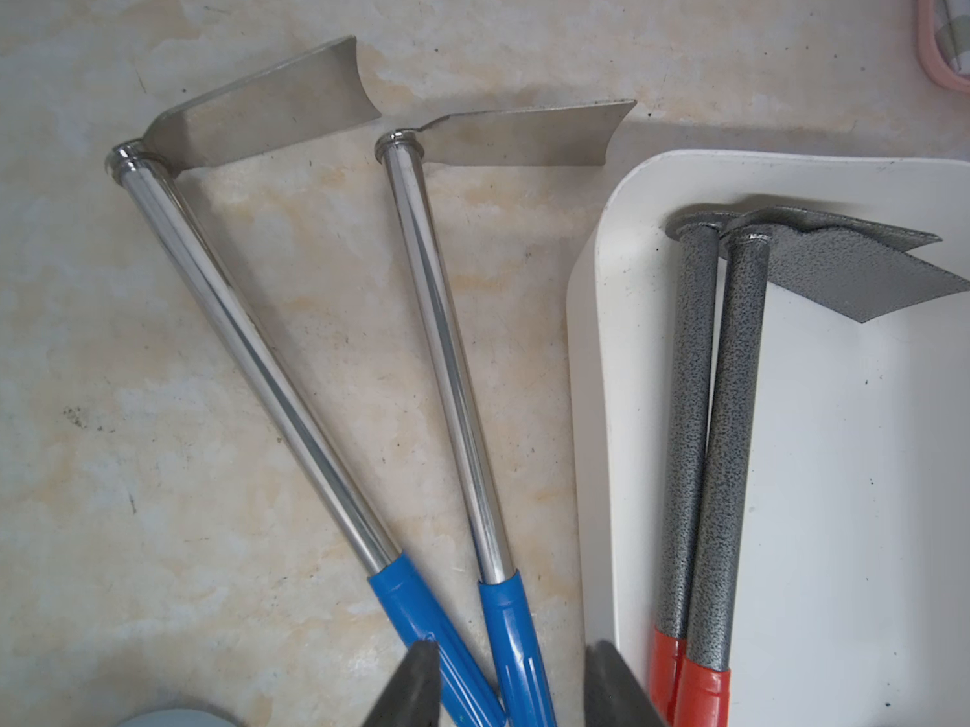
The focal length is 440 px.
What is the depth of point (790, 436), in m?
0.289
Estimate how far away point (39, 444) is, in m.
0.231
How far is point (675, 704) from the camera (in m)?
0.245
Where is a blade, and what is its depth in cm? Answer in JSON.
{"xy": [306, 99], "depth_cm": 22.7}
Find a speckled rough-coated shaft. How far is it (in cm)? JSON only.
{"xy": [712, 593], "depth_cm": 23.6}
